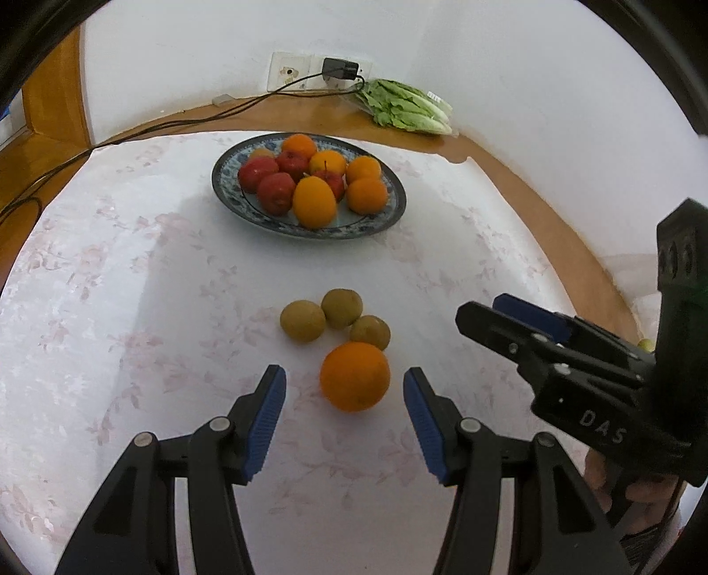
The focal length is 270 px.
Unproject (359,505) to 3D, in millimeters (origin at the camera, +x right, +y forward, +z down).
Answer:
(9, 112, 106)

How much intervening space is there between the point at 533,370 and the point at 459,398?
8.4cm

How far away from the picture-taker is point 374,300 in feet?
0.606

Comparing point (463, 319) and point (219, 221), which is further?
point (219, 221)

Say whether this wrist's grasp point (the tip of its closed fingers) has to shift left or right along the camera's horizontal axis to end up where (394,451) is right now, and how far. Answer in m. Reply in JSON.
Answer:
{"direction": "right", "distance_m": 0.029}

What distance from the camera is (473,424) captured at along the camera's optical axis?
74 mm

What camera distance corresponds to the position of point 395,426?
0.463 ft

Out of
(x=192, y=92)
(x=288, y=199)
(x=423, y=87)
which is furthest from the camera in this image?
(x=423, y=87)

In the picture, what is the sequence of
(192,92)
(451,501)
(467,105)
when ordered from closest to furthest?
(451,501) < (192,92) < (467,105)

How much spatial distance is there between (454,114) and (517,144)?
18.0 centimetres

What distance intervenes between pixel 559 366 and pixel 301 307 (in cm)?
12.6

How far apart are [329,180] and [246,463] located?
0.194 metres

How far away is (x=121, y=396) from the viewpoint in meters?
0.106

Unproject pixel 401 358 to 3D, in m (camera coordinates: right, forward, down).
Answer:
(0.037, 0.166, 0.036)

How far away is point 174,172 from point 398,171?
253mm

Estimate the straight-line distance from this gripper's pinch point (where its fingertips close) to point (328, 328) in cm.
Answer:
3.8

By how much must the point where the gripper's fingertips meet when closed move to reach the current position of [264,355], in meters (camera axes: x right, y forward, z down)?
(-0.043, 0.014, -0.005)

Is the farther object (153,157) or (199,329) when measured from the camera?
(153,157)

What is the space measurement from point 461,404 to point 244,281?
0.163 m

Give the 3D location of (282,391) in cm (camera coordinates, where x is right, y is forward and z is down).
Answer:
(-2.6, 11.2, 3.9)

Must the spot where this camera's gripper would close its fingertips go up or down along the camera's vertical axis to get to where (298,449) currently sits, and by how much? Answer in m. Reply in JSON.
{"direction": "down", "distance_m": 0.040}

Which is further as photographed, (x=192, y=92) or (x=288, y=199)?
(x=192, y=92)

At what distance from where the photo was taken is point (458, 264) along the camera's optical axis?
0.230 metres

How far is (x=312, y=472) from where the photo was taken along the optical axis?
0.386 feet

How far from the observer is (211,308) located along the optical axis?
0.150 metres

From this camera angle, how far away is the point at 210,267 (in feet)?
0.540

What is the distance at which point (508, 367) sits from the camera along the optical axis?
18.4cm
